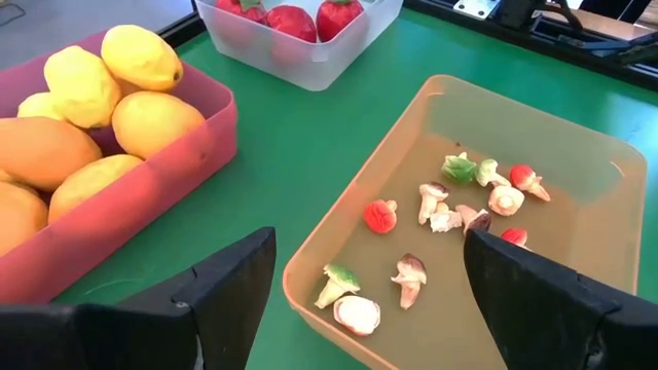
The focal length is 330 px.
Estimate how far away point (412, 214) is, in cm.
30.1
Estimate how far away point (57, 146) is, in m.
0.253
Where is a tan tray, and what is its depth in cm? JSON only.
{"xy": [458, 118], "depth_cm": 33.1}
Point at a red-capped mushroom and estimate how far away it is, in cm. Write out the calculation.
Location: (380, 216)
Edge pixels: (380, 199), (380, 233)
Apparent size = 233 − 199 = 34 px
Real size ≈ 2.8 cm
Distance = focal length × real size / apparent size = 330 × 2.8 / 34 = 27.2 cm
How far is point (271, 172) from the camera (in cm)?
32.8
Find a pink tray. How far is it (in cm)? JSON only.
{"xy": [42, 267], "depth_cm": 22.2}
